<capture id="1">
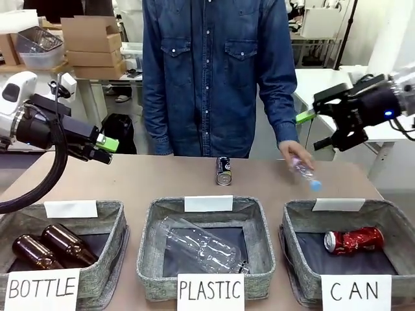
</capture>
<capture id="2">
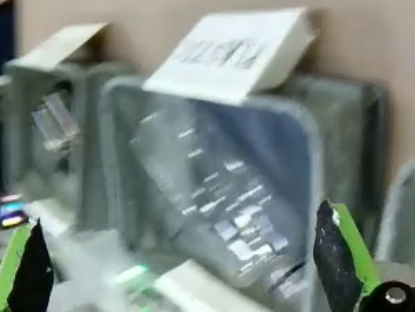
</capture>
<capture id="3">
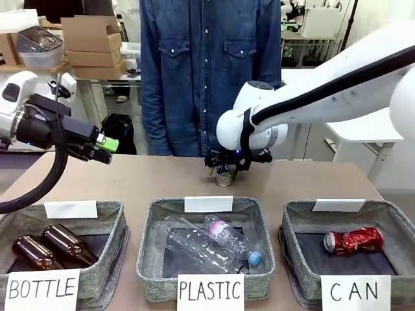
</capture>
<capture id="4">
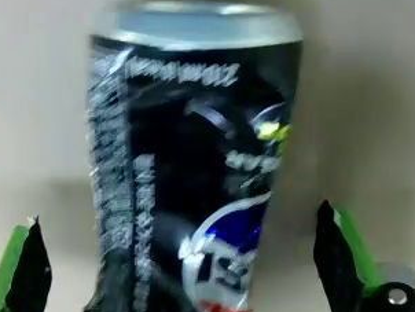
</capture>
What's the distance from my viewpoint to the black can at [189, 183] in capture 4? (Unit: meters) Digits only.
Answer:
0.111
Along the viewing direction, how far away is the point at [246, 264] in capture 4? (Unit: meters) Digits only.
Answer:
0.121
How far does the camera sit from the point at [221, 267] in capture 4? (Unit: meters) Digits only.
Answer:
0.119
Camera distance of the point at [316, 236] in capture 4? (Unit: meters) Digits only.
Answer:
0.151
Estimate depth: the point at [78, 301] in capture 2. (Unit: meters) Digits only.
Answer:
0.865
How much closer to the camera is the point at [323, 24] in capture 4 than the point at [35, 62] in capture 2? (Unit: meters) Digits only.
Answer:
0.558
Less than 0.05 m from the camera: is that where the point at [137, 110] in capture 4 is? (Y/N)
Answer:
N.
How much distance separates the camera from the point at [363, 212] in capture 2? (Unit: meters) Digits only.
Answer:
0.392
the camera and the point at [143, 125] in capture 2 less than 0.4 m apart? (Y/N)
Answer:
N.
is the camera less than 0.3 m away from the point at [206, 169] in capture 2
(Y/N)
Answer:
N.
